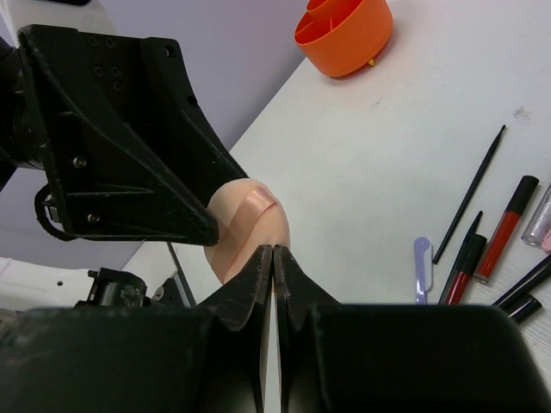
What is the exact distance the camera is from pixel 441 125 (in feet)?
1.309

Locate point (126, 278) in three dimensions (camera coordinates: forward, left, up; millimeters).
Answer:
(467, 201, -101)

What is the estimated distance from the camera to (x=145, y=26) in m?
0.598

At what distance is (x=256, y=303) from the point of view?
82mm

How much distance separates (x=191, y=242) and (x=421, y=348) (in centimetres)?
13.7

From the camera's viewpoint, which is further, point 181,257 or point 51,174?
point 181,257

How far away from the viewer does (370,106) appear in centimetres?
50.0

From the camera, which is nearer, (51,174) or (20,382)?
(20,382)

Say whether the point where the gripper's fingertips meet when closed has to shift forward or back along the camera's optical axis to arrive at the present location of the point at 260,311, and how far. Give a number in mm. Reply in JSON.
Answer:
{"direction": "back", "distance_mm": 72}

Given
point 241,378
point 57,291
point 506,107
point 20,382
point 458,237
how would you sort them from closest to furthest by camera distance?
point 20,382 < point 241,378 < point 458,237 < point 506,107 < point 57,291

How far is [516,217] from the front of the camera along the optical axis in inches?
11.30

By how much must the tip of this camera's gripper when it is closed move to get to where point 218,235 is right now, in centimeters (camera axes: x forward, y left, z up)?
(0.6, 2.5, 0.7)

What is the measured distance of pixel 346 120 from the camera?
0.521m

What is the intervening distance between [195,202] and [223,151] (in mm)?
46

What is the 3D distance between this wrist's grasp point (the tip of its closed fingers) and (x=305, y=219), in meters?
0.322

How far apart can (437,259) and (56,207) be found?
309 millimetres

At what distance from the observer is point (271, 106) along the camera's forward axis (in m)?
0.708

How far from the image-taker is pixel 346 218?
16.55 inches

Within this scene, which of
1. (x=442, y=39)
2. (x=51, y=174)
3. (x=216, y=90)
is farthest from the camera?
(x=216, y=90)

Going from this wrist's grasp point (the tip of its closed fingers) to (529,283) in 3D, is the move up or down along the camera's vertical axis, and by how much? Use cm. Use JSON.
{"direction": "down", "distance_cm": 3.9}

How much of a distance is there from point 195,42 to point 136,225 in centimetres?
57.9

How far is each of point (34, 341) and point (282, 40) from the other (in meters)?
0.779

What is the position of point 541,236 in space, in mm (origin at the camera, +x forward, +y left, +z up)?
(269, -215, -25)

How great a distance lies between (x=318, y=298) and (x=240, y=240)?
8.1 cm

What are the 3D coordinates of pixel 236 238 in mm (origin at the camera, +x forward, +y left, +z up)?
(163, 17, -16)

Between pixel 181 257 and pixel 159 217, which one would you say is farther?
pixel 181 257

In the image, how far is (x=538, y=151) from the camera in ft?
1.019
